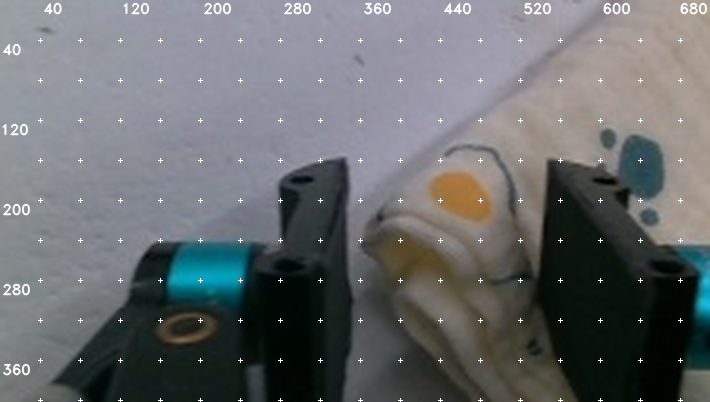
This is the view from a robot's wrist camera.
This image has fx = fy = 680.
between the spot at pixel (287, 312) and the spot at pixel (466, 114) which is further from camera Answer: the spot at pixel (466, 114)
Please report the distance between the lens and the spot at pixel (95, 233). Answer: 0.107 metres
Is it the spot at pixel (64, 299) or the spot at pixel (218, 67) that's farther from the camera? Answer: the spot at pixel (218, 67)
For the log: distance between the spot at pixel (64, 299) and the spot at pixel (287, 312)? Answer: 0.049 metres
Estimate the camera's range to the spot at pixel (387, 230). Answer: 0.090 metres
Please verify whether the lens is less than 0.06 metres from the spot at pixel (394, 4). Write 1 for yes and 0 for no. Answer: 0
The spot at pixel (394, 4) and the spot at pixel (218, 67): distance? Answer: 0.039 metres
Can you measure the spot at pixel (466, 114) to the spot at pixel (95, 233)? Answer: 0.069 metres
